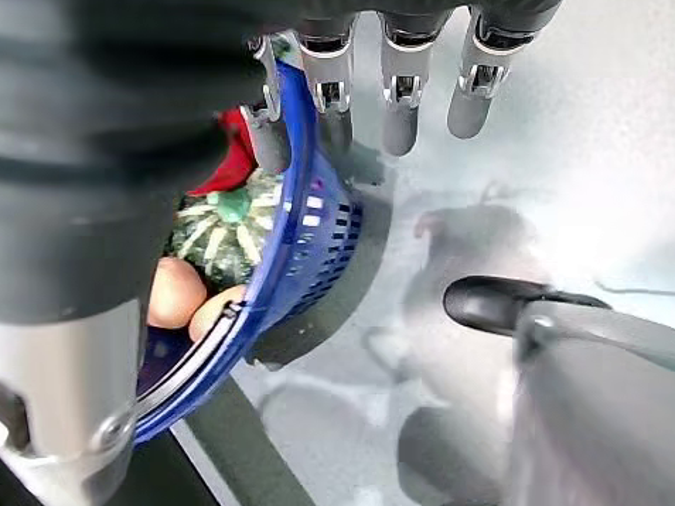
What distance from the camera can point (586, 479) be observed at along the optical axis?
0.106m

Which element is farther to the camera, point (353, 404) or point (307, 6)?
point (353, 404)

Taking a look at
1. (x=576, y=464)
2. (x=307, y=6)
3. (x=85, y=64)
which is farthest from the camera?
(x=576, y=464)

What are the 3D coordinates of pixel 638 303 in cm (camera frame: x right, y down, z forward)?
(36.5, 6.1, 53.1)

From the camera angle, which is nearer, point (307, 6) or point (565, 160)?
point (307, 6)

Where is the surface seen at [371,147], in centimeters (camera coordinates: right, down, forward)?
(4.8, -14.8, 62.6)

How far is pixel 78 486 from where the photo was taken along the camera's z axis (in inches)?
3.23

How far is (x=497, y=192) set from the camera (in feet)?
1.892

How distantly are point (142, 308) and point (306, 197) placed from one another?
20.1 cm

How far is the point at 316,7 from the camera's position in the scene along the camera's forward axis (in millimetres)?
77

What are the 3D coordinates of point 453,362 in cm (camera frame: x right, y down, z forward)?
(15.5, 14.7, 59.2)

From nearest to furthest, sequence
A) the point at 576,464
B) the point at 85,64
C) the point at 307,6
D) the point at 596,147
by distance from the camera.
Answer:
the point at 85,64 → the point at 307,6 → the point at 576,464 → the point at 596,147

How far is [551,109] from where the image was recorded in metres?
0.559

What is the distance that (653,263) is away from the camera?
0.527 metres

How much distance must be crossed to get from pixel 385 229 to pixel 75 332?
0.562 m

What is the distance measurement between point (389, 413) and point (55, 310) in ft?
1.974

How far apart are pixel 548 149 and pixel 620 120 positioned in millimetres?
87

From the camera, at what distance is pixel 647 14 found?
0.531 m

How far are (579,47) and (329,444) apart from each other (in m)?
0.622

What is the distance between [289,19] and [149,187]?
0.033 meters

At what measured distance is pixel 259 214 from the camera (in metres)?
0.480

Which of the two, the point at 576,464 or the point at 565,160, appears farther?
the point at 565,160

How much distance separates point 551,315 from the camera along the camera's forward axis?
0.649ft
